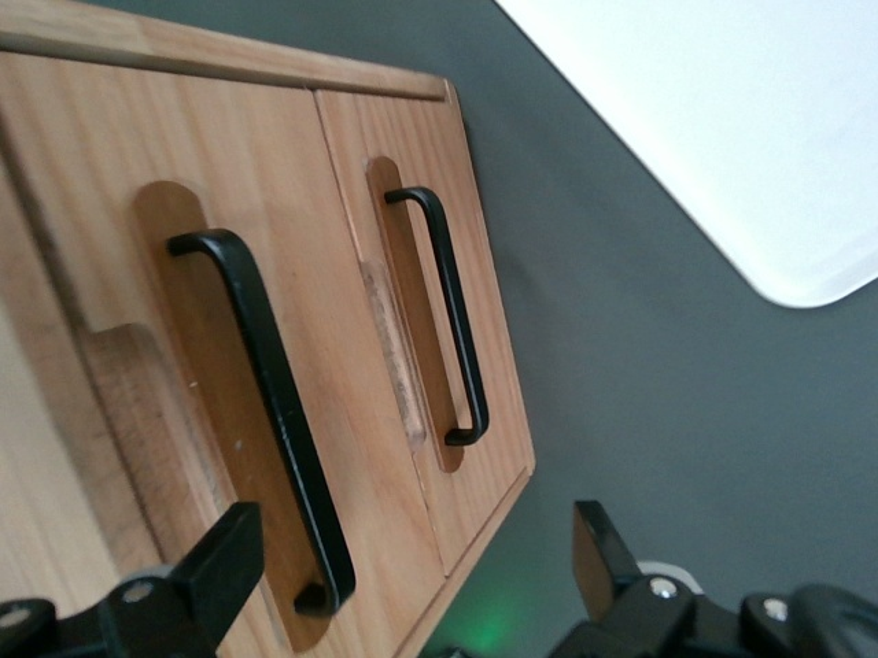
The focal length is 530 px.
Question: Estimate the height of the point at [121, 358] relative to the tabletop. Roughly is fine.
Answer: roughly 0.31 m

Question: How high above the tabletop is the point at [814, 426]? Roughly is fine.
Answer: roughly 0.00 m

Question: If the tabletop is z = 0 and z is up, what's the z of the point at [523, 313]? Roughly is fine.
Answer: roughly 0.00 m

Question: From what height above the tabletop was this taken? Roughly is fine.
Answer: roughly 0.40 m

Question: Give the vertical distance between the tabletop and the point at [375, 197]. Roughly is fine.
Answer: roughly 0.14 m

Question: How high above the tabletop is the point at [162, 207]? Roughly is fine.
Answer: roughly 0.28 m

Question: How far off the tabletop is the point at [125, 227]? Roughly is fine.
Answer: roughly 0.29 m

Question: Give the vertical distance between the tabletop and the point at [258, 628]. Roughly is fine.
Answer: roughly 0.30 m

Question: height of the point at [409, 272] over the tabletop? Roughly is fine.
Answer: roughly 0.13 m

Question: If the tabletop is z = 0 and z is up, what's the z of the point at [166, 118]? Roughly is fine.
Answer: roughly 0.26 m

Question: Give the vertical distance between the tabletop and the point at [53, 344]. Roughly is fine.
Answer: roughly 0.33 m

